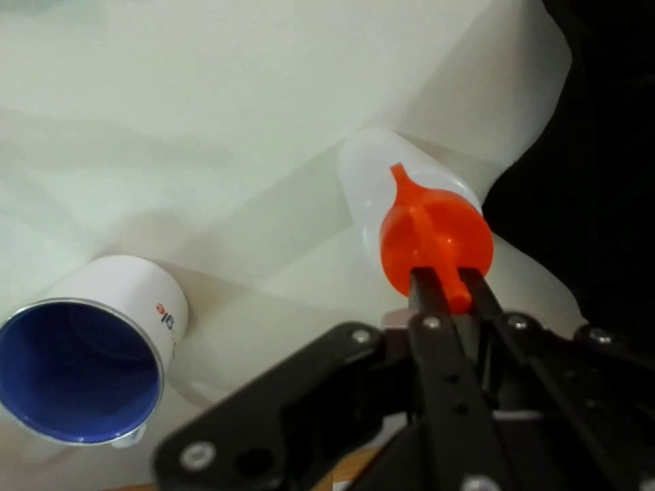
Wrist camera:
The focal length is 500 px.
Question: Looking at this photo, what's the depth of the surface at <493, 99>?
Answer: Roughly 34.2 centimeters.

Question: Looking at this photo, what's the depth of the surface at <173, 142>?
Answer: Roughly 34.4 centimeters.

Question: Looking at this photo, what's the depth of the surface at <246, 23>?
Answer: Roughly 32.2 centimeters.

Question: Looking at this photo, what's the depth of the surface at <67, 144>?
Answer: Roughly 34.2 centimeters.

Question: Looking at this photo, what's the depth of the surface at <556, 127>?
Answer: Roughly 31.6 centimeters.

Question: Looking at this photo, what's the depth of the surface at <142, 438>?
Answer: Roughly 41.8 centimeters.

